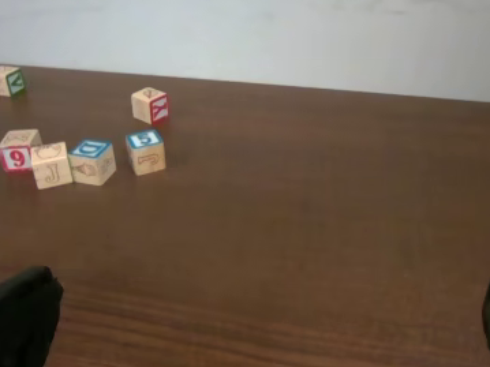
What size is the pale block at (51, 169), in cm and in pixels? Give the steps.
True size ≈ 3.8 cm
Opposite edges: (47, 145), (55, 185)
Apparent size = √((55 − 47)² + (185 − 145)²) = 41 px
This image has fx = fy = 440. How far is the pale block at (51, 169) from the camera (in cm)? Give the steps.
Distance from the camera = focal length × true size / apparent size = 440 × 3.8 / 41 = 40.8 cm
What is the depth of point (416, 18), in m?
0.564
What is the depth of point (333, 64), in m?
0.611
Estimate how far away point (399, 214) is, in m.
0.391
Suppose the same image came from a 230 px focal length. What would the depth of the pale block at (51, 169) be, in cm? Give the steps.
Distance from the camera = focal length × true size / apparent size = 230 × 3.8 / 41 = 21.3 cm
